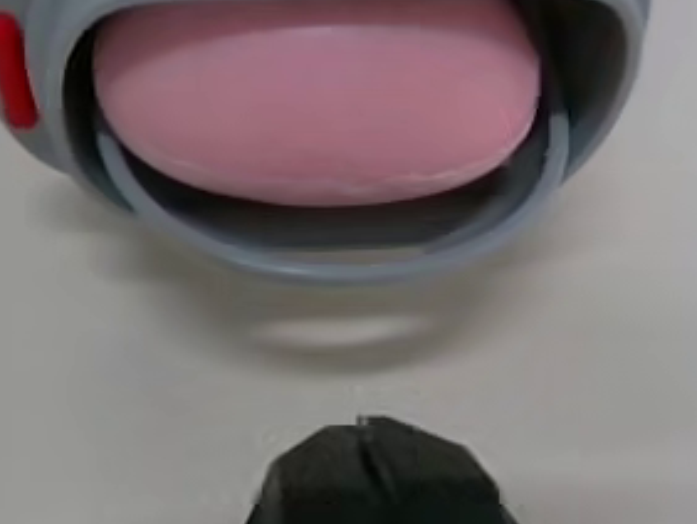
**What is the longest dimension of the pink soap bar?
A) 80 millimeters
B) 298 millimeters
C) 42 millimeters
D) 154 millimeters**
C

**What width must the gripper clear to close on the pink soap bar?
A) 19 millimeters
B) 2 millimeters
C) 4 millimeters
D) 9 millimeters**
A

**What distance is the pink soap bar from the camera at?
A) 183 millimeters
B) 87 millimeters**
B

